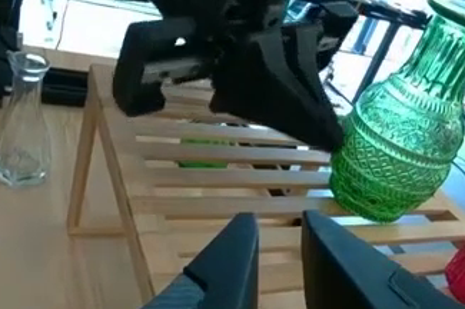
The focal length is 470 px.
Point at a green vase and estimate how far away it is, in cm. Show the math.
Pixel: (404, 122)
Edge pixels: (364, 216), (461, 7)
Size in pixels = sqrt((461 - 364)^2 + (216 - 7)^2) = 230 px
Actual size: about 13.0 cm
Distance = focal length * actual size / size in pixels = 470 * 13.0 / 230 = 26.6 cm
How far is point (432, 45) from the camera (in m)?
0.25
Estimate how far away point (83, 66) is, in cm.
74.0
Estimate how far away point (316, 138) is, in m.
0.27
